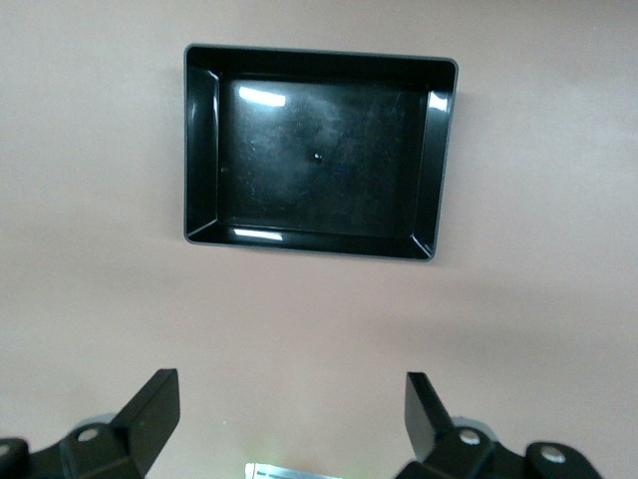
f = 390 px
Operator: Check: the box at (x=202, y=150) nearer than 1m to camera?
Robot: yes
Operator: distance camera pixel (x=622, y=236)
Measure in m. Reply in plain English.
Robot: From the viewpoint of this photo, pixel (x=622, y=236) is 0.561m away.
Operator: Could you check if pixel (x=90, y=110) is closer to the camera than 0.8m?
Robot: yes
